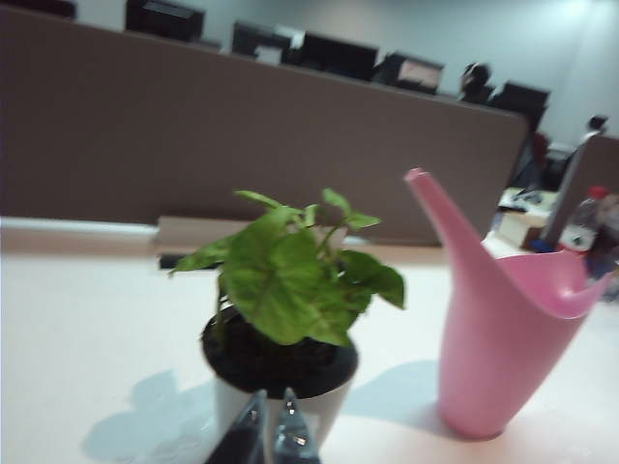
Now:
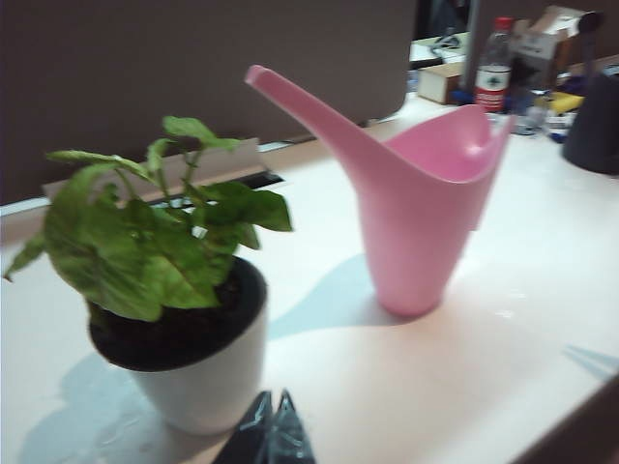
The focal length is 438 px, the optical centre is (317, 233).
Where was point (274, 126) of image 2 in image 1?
hidden
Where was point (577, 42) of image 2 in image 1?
out of view
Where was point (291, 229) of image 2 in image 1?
[402, 308]
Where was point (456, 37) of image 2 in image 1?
[540, 193]
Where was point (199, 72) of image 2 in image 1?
[318, 161]
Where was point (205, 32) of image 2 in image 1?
[335, 131]
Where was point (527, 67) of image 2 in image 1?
[611, 237]
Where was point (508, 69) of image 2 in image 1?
[594, 233]
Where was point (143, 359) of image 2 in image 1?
[246, 381]
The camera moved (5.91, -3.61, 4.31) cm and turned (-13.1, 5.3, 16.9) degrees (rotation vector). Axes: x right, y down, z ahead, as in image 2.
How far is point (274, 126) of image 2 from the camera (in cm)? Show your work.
Same point in image 1: hidden, so can't triangulate
Depth ≈ 89.7 cm
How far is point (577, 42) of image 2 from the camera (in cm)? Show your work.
Same point in image 1: out of view, so can't triangulate
Depth ≈ 120.6 cm
